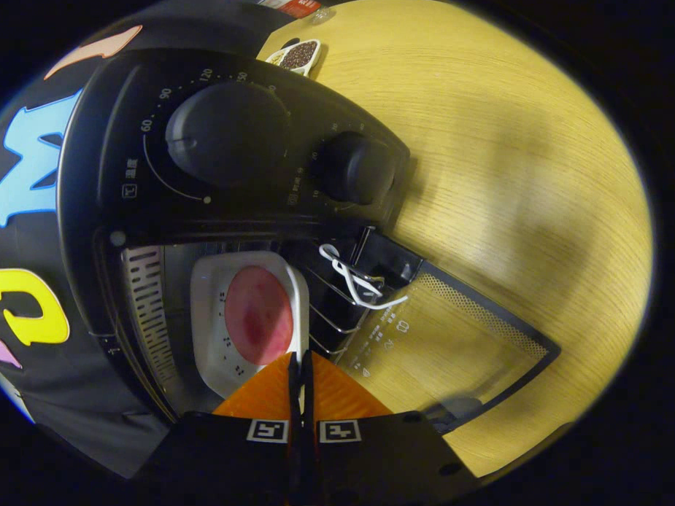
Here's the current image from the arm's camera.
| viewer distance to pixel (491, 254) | 13.0 centimeters |
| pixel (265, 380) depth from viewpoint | 9.8 centimeters |
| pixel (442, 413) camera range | 13.2 centimeters |
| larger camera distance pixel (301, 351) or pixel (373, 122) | pixel (301, 351) |
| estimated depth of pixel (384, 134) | 11.4 centimeters |
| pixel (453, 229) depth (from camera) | 15.0 centimeters |
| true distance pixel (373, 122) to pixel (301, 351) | 15.2 centimeters |
